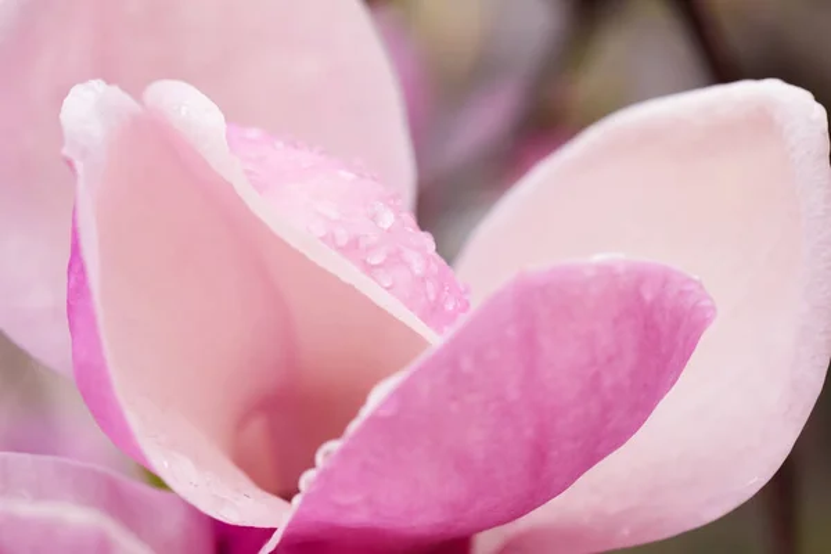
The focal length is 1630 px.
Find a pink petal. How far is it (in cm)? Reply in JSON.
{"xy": [211, 306], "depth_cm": 17.9}
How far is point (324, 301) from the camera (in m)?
0.179
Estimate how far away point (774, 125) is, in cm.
19.3
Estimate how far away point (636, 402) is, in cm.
15.9
